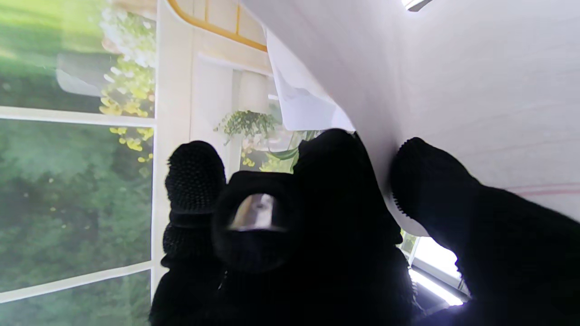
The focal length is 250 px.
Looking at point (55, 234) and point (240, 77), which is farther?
point (240, 77)

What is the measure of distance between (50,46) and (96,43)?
43mm

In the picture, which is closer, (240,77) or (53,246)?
(53,246)

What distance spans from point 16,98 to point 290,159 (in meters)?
0.399

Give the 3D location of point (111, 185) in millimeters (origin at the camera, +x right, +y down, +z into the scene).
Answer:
(-245, 33, 326)

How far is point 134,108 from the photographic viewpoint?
1.091ft

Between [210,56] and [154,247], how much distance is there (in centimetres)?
30.8

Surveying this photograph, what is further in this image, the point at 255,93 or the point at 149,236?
the point at 255,93

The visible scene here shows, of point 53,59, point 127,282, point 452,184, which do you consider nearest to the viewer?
point 452,184

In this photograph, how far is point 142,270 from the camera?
14.62 inches

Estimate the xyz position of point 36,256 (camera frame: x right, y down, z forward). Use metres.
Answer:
(-0.309, 0.114, 0.290)

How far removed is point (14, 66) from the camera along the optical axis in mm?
256

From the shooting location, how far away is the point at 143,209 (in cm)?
35.8

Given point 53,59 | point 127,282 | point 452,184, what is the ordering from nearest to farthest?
point 452,184, point 53,59, point 127,282

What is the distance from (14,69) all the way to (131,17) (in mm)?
136

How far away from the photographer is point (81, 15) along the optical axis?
11.14 inches

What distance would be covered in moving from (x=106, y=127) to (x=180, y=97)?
0.336 ft

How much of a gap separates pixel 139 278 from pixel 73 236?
0.369ft

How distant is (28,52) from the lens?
0.855 ft

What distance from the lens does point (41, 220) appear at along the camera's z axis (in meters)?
0.287

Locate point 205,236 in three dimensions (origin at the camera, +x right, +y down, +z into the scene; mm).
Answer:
(-33, 27, 89)

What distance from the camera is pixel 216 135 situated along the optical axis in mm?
411

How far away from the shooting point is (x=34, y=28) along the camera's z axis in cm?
26.1
